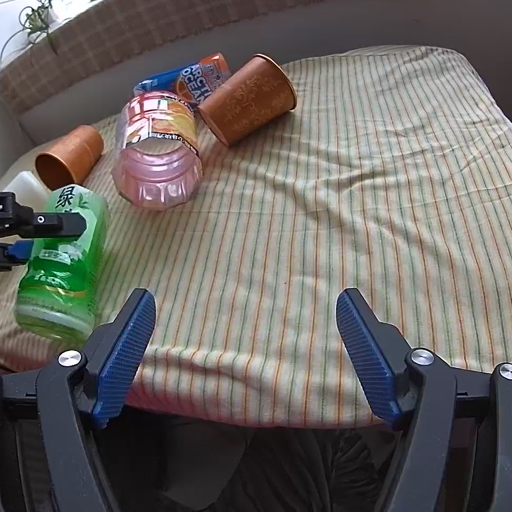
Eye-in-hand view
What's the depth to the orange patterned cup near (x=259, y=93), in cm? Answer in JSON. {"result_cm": 29.5}
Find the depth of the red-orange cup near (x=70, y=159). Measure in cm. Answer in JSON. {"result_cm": 34.7}
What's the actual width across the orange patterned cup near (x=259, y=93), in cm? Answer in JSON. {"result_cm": 5.8}
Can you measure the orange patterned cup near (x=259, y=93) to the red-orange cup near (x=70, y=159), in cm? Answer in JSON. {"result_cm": 23.6}
